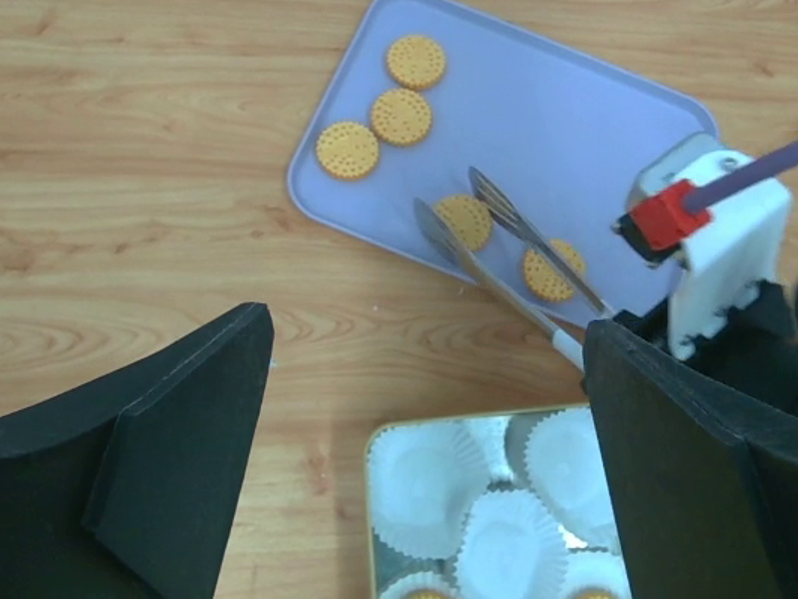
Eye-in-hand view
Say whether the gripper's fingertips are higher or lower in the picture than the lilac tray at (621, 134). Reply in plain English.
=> In the picture, the gripper's fingertips appear lower than the lilac tray at (621, 134).
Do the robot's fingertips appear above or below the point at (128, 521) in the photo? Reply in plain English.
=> The robot's fingertips appear above the point at (128, 521) in the photo.
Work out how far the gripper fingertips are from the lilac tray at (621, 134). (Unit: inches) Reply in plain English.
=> Approximately 16.9 in.
